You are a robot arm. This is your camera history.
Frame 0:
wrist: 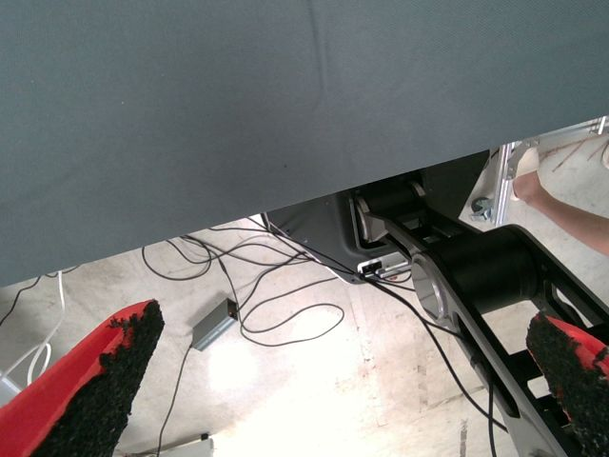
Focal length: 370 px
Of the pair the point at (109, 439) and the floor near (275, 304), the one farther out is the floor near (275, 304).
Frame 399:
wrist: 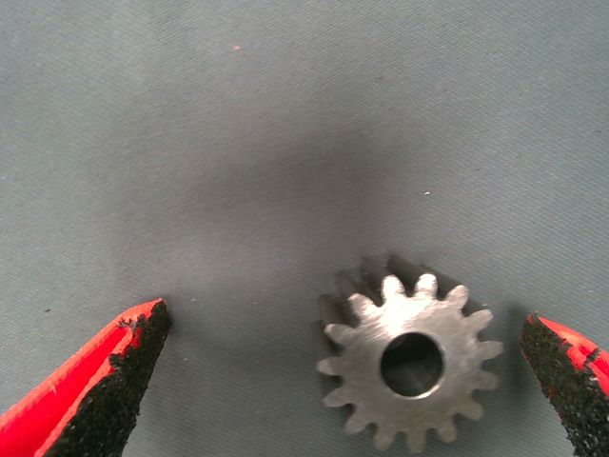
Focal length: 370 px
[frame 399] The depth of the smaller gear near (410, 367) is 8.7 cm.
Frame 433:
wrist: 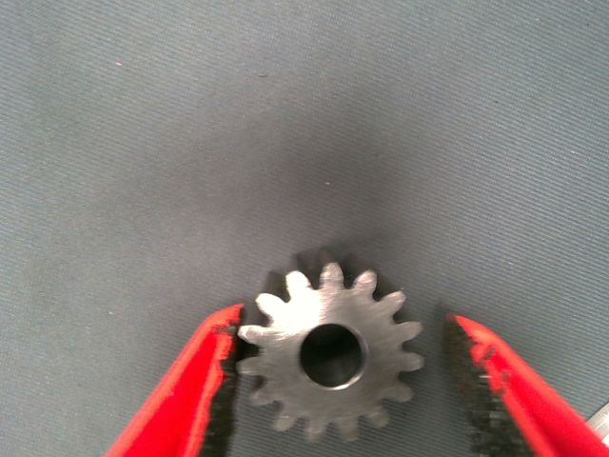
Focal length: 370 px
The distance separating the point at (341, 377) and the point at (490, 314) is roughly 5.3 cm.
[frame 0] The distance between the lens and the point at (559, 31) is 24.7 cm.
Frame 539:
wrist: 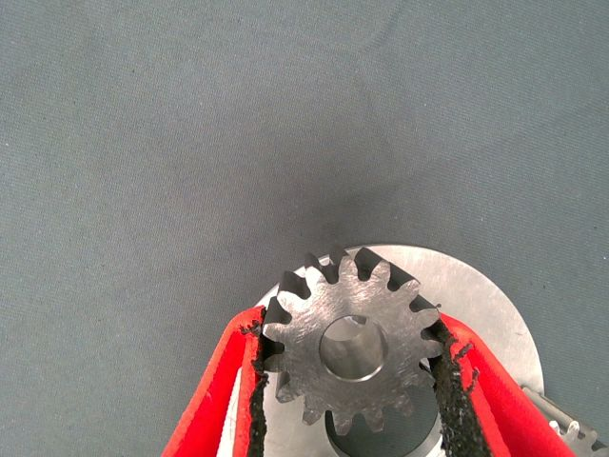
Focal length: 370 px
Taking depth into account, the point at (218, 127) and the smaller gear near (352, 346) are 10.0 cm apart.
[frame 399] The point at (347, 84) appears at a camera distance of 9.7 cm.
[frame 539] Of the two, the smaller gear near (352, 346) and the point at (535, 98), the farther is the point at (535, 98).
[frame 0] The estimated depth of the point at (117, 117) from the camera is 21.3 cm.
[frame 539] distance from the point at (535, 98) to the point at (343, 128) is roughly 8.7 cm
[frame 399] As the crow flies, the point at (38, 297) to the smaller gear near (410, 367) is 9.8 cm.
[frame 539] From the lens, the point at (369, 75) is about 15.2 cm away.
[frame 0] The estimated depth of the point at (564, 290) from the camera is 51.0 cm.
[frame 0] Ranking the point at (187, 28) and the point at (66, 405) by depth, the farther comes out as the point at (187, 28).
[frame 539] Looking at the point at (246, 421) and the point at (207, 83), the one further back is the point at (207, 83).
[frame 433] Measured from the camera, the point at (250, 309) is 10.3 cm away.
